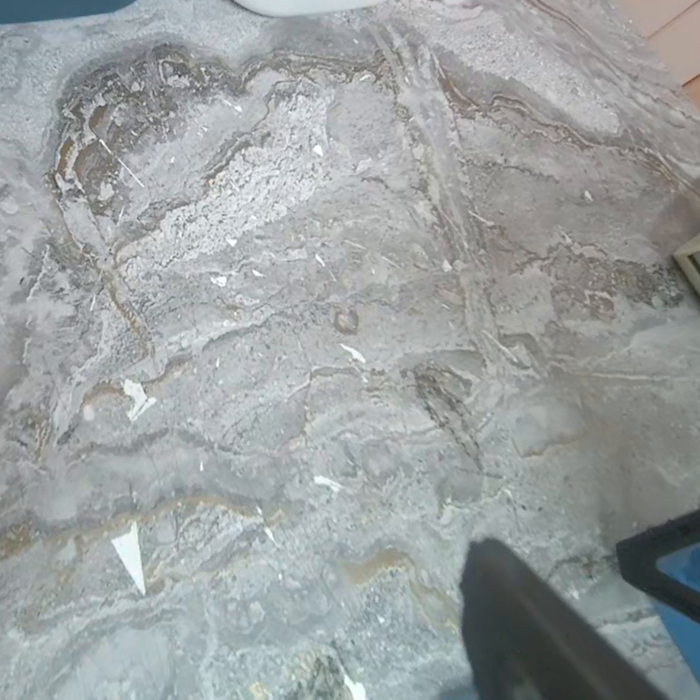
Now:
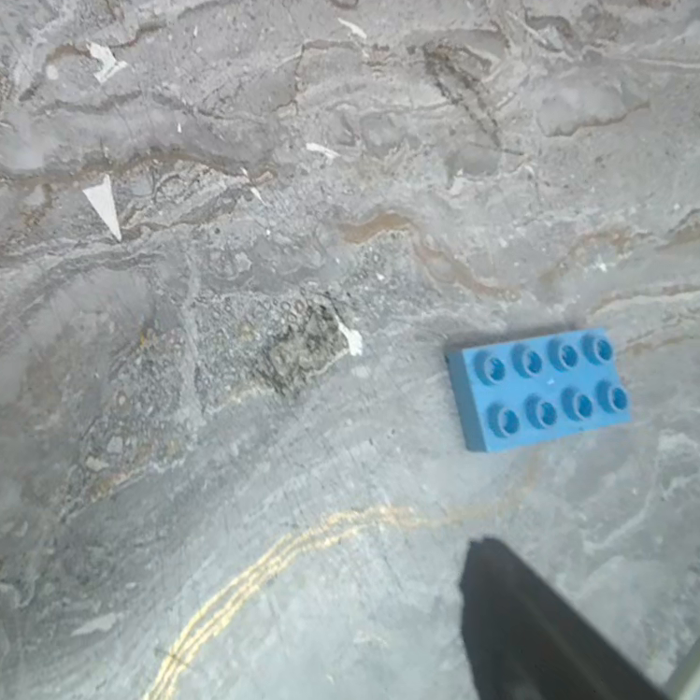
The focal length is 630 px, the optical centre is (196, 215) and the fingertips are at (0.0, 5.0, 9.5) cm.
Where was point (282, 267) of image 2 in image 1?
[293, 616]
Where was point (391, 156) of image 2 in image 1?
[388, 486]
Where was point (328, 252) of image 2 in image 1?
[334, 596]
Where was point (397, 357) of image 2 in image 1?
out of view
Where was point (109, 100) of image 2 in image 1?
[139, 440]
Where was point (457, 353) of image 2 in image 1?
out of view
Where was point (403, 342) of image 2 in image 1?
[403, 693]
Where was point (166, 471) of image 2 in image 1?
out of view
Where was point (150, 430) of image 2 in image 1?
out of view
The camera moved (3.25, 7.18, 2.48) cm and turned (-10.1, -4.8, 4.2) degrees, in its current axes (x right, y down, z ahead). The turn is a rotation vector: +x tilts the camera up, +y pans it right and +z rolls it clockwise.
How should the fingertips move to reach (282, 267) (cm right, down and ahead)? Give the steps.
In image 1: (293, 616)
Lens distortion: small, but non-square pixels can throw off triangulation
Depth by eye ≈ 21.3 cm
Right of the camera ≈ 2.9 cm
Down from the camera ≈ 1.6 cm
Offset = (right, down, depth) − fingertips = (2.9, 1.6, 21.3) − (0.0, 5.0, 9.5) = (2.9, -3.4, 11.8) cm
Would closing now pinch that exact spot? no
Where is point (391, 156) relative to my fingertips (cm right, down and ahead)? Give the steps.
In image 1: (388, 486)
Lens distortion: small, but non-square pixels can throw off triangulation
Depth by eye ≈ 23.9 cm
Right of the camera = (x − centre x) × depth ÷ focal length = (391 − 196) × 23.9 ÷ 630 = 7.4 cm
Down from the camera = (y − centre y) × depth ÷ focal length = (156 − 215) × 23.9 ÷ 630 = -2.2 cm
Offset = (right, down, depth) − fingertips = (7.4, -2.2, 23.9) − (0.0, 5.0, 9.5) = (7.4, -7.2, 14.4) cm
Would closing now pinch that exact spot? no
